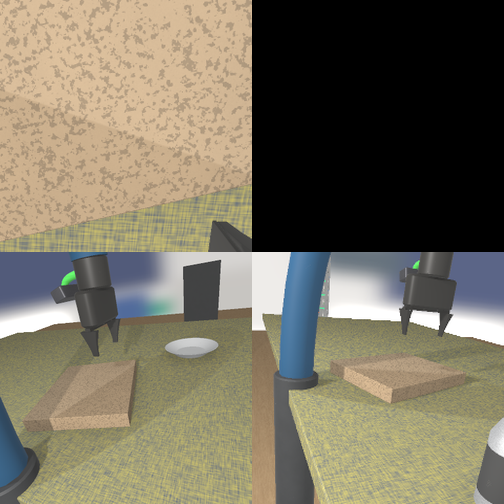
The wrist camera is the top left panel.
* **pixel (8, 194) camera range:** 7.9 inches
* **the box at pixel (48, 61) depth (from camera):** 7.4 inches
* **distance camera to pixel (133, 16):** 7.4 inches
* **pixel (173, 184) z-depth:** 8.4 inches
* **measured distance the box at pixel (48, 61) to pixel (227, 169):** 4.0 inches
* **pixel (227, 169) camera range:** 8.4 inches
